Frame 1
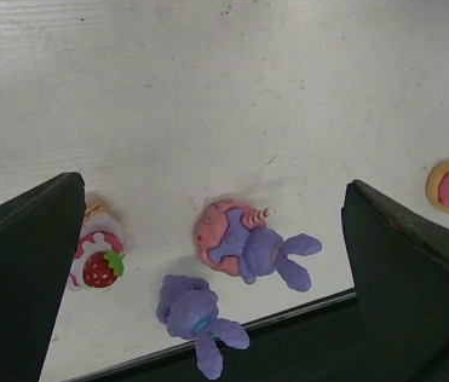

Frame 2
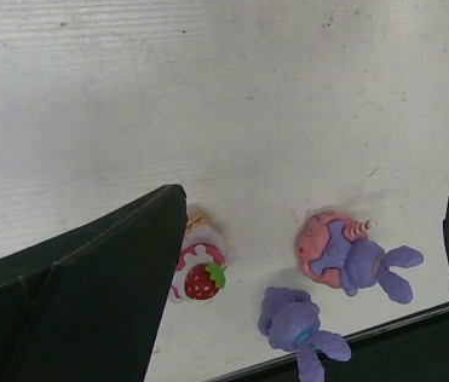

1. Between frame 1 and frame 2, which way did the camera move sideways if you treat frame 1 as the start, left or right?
Left.
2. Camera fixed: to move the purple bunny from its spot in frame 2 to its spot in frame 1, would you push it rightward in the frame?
No.
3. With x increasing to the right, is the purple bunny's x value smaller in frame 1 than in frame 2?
Yes.
